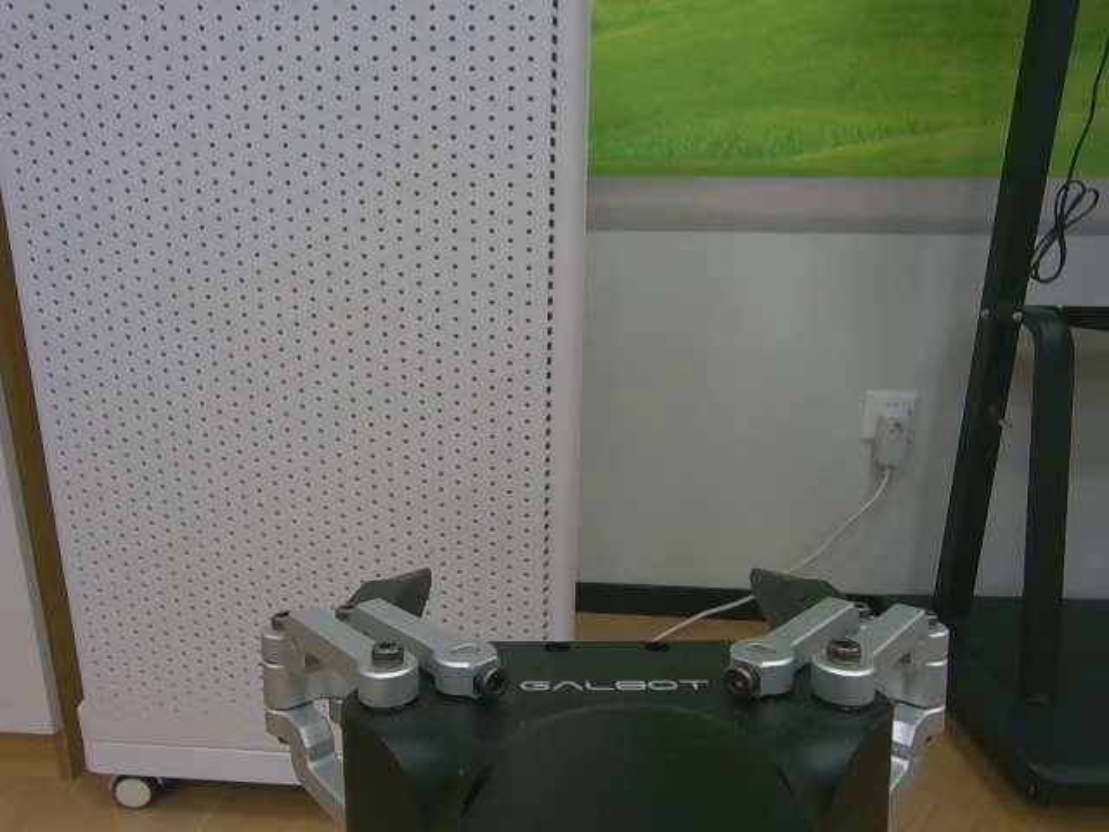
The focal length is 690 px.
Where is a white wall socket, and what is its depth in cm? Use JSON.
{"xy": [884, 403], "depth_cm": 115.0}
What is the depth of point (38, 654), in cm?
78.9
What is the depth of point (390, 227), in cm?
62.3
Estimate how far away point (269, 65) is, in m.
0.596
